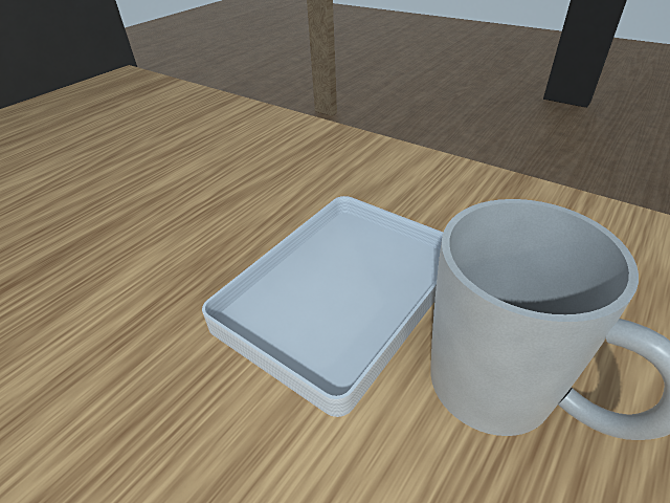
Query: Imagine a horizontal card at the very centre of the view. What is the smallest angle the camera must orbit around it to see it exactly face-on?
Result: 49 degrees.
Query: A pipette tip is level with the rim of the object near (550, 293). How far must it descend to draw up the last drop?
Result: 3 inches.
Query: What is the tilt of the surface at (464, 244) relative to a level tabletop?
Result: 88 degrees.
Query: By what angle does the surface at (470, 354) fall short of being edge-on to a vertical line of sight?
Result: 3 degrees.
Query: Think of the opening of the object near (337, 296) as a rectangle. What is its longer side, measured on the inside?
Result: 6 inches.
